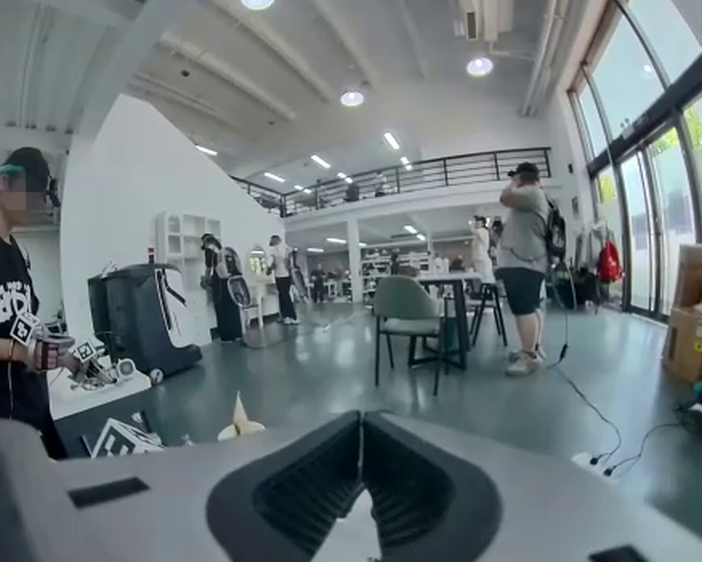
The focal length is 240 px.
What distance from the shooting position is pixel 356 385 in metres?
1.765

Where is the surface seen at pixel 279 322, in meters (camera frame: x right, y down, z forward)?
(-1.337, 0.771, 4.413)

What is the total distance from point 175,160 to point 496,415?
190.70 inches

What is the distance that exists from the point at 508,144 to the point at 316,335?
6.482 m

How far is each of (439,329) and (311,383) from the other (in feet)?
3.571

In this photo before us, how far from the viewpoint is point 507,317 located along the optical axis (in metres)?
3.298

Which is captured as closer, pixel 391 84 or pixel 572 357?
pixel 572 357

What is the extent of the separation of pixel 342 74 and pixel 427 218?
4.802m

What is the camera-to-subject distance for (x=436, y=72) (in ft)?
16.662

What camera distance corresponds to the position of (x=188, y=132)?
20.599ft

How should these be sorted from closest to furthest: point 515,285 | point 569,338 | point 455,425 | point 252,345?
1. point 455,425
2. point 515,285
3. point 569,338
4. point 252,345

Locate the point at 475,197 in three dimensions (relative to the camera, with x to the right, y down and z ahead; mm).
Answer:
(2995, -2066, 5349)

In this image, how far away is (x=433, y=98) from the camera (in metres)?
5.678

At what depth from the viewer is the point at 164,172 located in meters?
2.978

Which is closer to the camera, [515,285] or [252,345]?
[515,285]

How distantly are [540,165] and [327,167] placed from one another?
6.892m

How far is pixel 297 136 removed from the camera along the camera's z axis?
7.415 m

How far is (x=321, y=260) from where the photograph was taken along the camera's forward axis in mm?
8139

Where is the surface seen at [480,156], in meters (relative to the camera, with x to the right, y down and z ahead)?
(3.283, -3.282, 5.442)

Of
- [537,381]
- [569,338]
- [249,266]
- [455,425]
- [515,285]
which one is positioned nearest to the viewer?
[455,425]

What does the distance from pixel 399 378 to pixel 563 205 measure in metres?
5.755

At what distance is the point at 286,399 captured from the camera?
1597 mm
